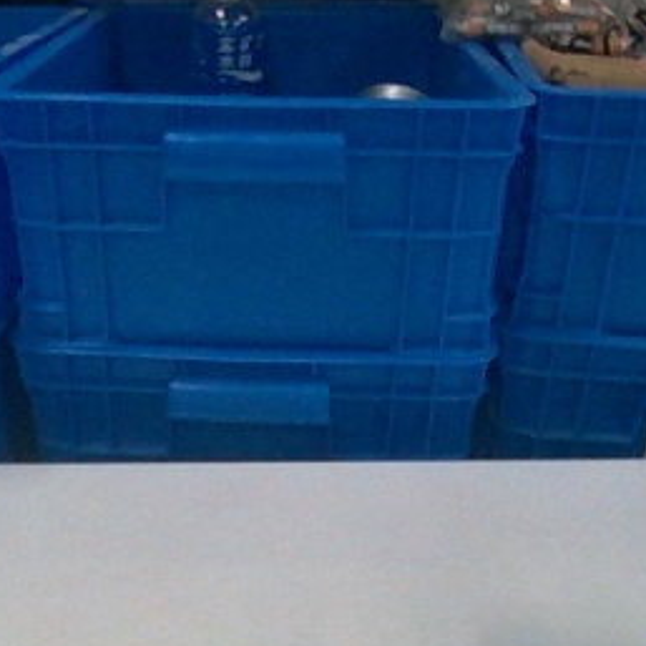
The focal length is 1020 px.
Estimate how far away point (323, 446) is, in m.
0.67
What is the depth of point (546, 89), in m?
0.60
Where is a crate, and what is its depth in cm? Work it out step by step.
Location: (295, 217)
Edges: (11, 177), (506, 177)
Apparent size = 506 - 11 = 495 px
Actual size ≈ 28.6 cm
Distance from the camera = focal length * actual size / apparent size = 1020 * 28.6 / 495 = 58.9 cm
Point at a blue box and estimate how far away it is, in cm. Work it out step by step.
Location: (202, 405)
Edges: (32, 398), (474, 410)
Apparent size = sqrt((474 - 32)^2 + (410 - 398)^2) = 442 px
Actual size ≈ 28.7 cm
Distance from the camera = focal length * actual size / apparent size = 1020 * 28.7 / 442 = 66.2 cm
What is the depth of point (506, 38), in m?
0.76
